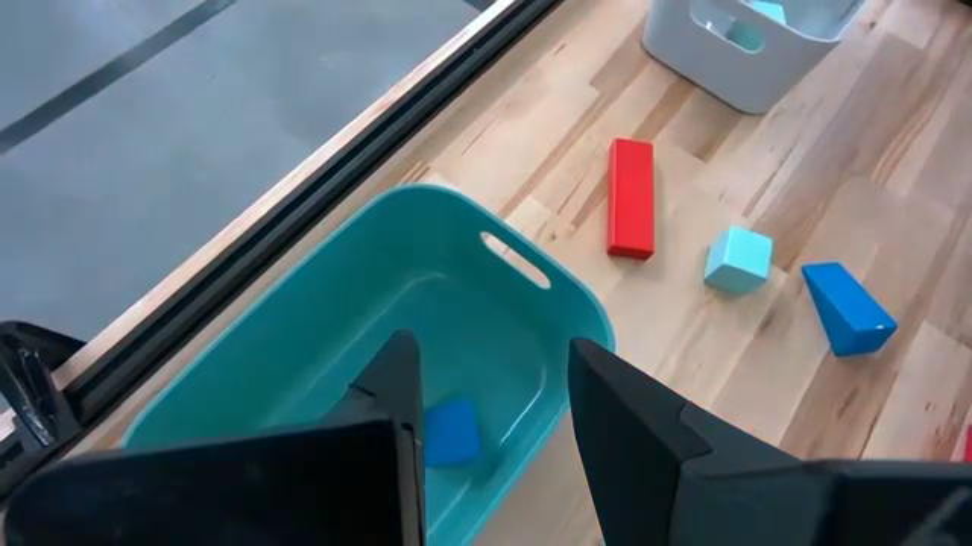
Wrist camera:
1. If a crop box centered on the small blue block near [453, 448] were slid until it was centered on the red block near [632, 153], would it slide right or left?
right
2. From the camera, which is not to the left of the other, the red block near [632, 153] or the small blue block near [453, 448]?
the red block
